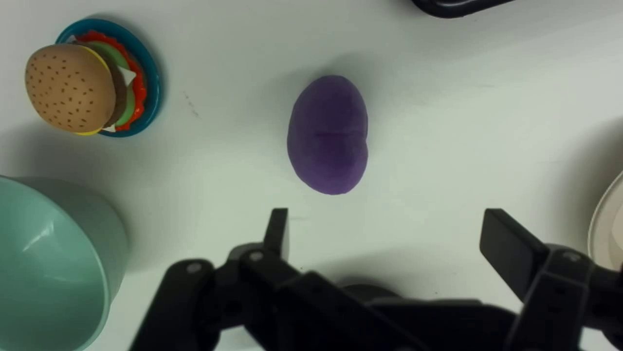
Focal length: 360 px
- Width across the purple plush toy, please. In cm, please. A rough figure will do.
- 6 cm
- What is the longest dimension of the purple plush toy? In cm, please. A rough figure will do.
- 8 cm
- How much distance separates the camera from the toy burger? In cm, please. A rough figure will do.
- 25 cm
